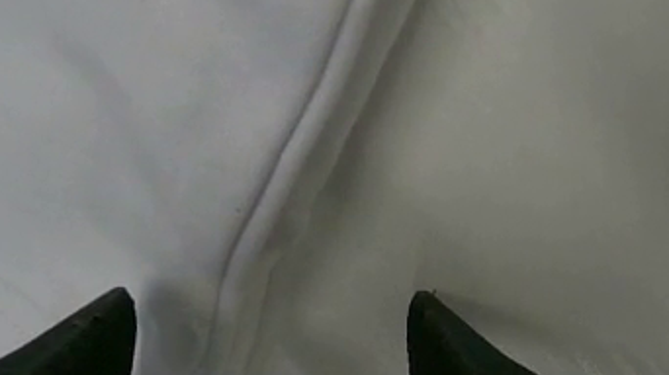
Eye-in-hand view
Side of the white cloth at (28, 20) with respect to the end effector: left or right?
Left.

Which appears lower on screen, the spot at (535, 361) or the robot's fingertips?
The spot at (535, 361).

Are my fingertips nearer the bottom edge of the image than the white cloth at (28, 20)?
Yes.

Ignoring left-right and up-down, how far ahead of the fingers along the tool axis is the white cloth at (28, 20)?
4.8 cm.

